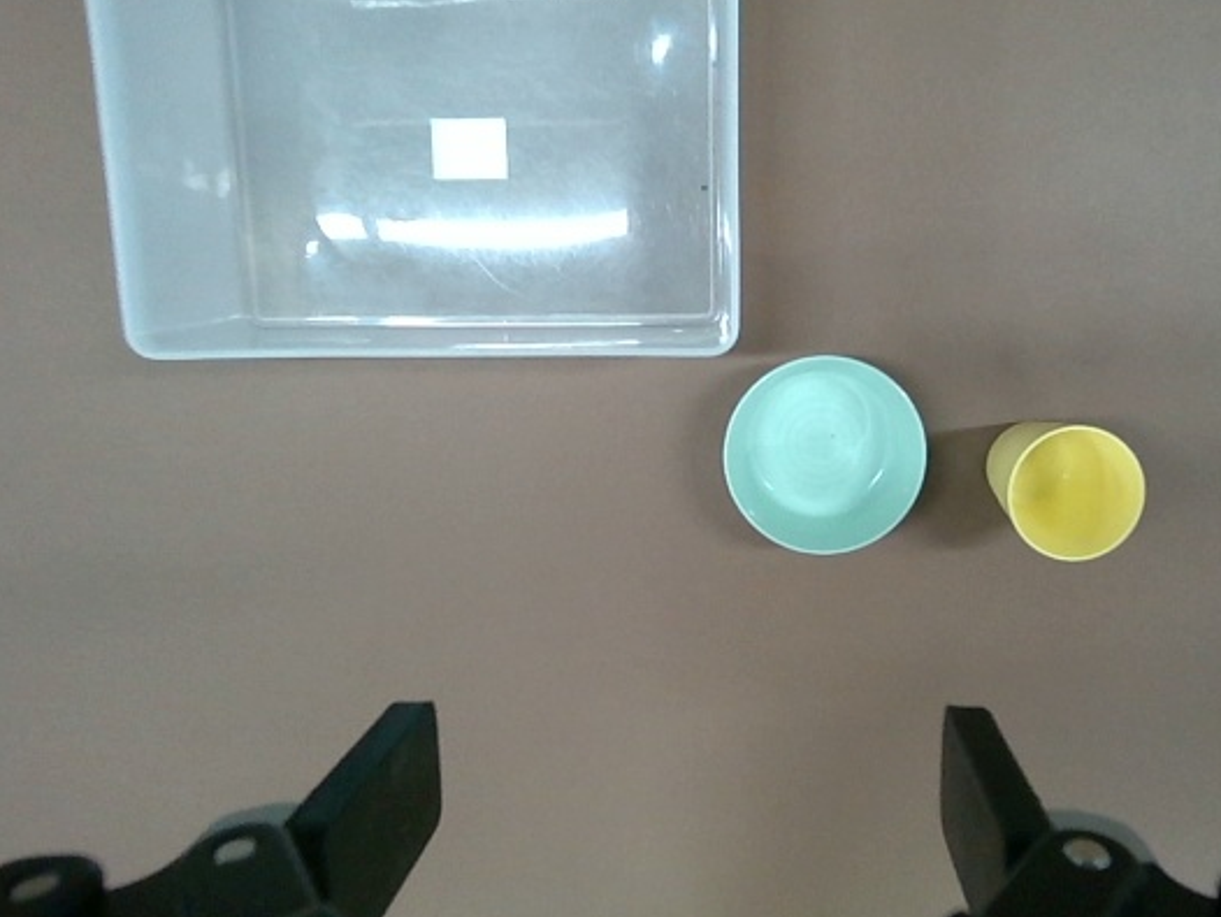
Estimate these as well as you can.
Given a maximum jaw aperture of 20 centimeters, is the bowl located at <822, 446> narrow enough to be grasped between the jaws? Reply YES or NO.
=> YES
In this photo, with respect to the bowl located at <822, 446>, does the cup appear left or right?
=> right
